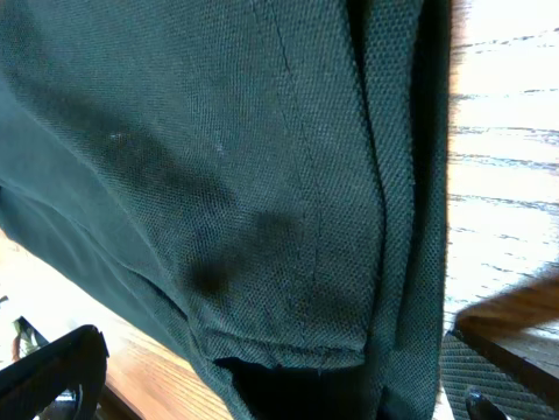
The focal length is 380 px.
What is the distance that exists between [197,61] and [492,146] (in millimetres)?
69

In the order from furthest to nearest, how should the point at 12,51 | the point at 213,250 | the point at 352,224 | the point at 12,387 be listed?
the point at 12,51
the point at 213,250
the point at 352,224
the point at 12,387

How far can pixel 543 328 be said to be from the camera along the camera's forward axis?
8.4cm

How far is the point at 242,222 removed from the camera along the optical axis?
0.338 ft

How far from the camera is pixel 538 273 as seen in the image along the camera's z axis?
8.0 centimetres

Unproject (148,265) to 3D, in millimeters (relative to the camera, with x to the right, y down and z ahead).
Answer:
(-50, 21, 142)

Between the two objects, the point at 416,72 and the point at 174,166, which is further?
the point at 174,166

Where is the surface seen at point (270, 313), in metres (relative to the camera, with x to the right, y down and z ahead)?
(-0.002, 0.025, 0.094)

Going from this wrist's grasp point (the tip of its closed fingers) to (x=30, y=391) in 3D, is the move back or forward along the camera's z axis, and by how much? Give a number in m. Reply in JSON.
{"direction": "back", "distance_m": 0.029}

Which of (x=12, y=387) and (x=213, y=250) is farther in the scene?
(x=213, y=250)

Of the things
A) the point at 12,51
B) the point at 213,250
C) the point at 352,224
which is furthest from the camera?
the point at 12,51

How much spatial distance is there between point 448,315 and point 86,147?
126mm

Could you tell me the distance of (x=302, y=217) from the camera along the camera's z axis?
0.09 m

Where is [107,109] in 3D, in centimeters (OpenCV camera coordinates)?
(-5.9, -3.4, 12.7)

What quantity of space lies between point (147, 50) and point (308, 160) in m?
0.06

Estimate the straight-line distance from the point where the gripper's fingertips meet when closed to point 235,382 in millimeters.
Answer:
20

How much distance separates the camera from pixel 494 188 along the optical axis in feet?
0.26

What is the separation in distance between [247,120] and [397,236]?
44mm

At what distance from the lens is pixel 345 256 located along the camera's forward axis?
0.09 metres

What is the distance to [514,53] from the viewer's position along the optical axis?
0.216 feet

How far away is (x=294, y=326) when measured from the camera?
9.1 cm

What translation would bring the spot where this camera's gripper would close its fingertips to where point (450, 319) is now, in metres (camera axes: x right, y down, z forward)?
(0.047, -0.006, 0.005)

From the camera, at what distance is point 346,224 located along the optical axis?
0.08 m

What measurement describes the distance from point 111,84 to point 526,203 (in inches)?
4.78

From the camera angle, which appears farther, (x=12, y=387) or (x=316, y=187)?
(x=316, y=187)

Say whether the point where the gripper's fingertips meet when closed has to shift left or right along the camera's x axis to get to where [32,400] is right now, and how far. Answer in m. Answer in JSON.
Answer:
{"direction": "left", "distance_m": 0.043}

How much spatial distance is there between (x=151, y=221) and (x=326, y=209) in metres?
0.06
